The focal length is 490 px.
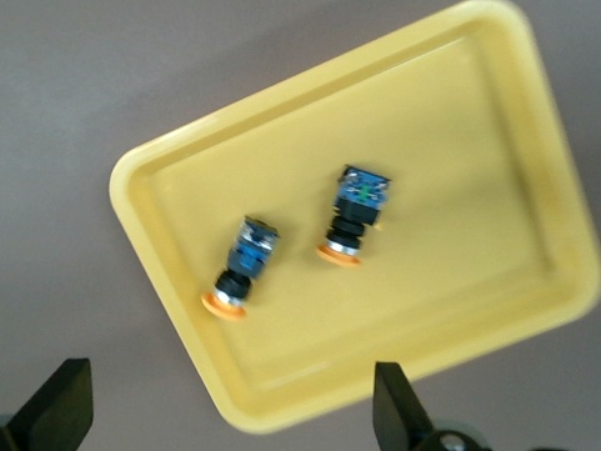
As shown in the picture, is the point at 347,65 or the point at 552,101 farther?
the point at 552,101

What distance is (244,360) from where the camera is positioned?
17.19 inches

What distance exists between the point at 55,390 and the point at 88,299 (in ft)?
1.037

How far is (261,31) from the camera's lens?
364 mm

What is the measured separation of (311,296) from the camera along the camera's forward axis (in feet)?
1.386

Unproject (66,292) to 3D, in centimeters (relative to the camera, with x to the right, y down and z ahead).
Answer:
(-20.5, 5.9, 41.5)

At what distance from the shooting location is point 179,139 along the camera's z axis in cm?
35.4

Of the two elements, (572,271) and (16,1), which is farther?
(572,271)

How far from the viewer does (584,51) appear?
1.232 ft

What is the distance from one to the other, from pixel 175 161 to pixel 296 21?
0.479 ft

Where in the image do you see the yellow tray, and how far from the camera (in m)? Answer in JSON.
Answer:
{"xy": [467, 71], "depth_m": 0.377}

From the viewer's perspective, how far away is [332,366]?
0.438m

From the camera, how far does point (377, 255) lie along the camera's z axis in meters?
0.414

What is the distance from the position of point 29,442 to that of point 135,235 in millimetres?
272

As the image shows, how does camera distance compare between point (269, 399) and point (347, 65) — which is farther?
point (269, 399)

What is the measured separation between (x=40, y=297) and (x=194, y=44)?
258 millimetres

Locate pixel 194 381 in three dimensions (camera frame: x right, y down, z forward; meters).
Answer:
(-0.097, 0.141, 0.441)

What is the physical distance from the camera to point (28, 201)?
39.3 cm
